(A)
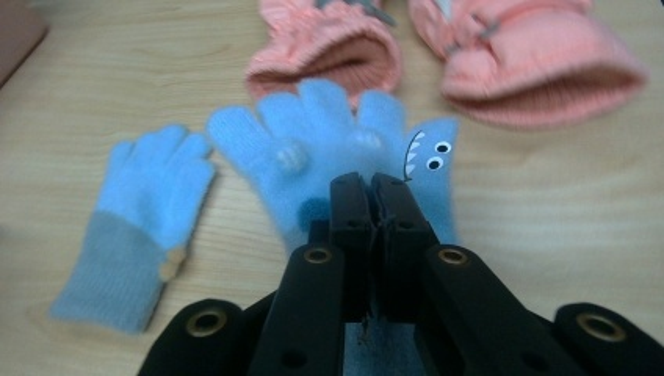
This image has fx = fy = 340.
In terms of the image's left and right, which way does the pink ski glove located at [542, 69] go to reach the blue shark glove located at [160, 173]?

Left.

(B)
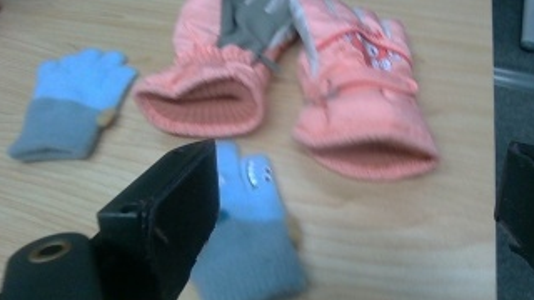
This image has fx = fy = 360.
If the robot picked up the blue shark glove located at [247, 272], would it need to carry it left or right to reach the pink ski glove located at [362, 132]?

Right.

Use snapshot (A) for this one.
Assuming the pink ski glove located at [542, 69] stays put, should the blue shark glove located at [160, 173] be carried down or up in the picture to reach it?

Up.

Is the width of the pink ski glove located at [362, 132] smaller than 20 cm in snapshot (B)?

Yes.

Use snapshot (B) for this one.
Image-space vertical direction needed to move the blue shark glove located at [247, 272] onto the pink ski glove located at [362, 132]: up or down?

Up.

